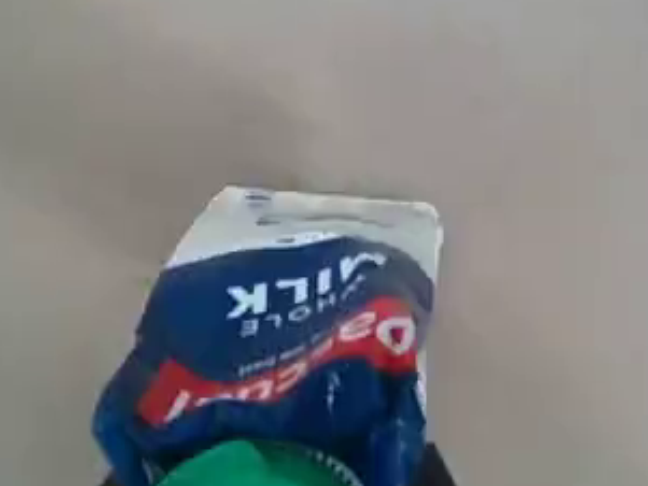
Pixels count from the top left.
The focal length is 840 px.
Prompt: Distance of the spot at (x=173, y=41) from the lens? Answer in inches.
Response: Approx. 13.3 in.

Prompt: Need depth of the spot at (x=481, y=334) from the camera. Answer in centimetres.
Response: Approx. 37.3 cm.

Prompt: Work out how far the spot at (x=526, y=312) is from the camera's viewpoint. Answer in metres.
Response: Approx. 0.369 m.

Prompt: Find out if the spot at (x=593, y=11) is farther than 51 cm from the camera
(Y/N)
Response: N.

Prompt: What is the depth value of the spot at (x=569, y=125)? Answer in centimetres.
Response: Approx. 34.3 cm.

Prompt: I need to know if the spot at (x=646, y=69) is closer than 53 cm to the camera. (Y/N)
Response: Y.

